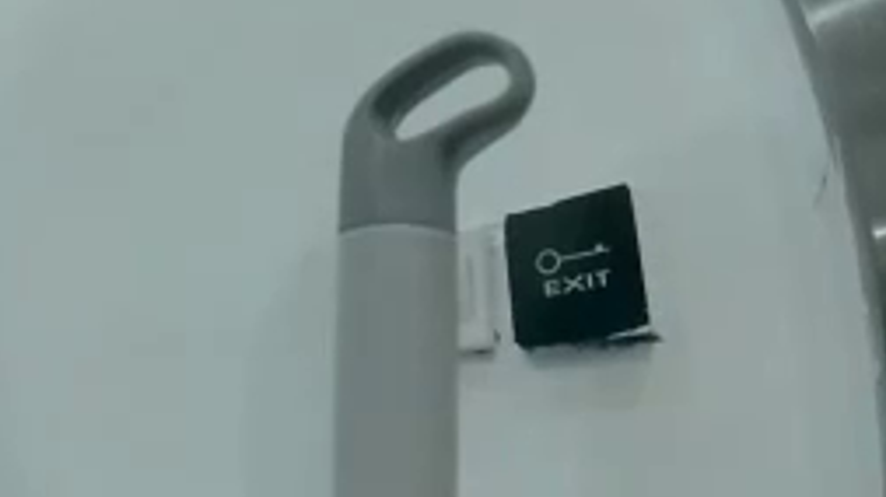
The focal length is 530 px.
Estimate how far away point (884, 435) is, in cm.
20.4
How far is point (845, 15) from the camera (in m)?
0.192
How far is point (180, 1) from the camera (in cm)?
61.5
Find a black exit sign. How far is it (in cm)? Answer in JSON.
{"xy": [572, 264], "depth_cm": 30.4}
